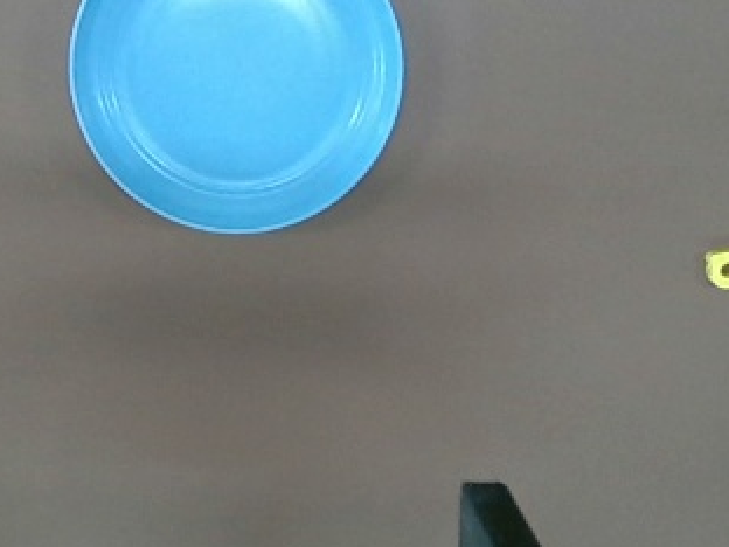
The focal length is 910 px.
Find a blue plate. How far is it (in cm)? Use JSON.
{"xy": [237, 38], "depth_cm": 54.9}
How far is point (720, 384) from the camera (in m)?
0.597
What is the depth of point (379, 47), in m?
0.537
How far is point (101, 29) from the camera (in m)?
0.540
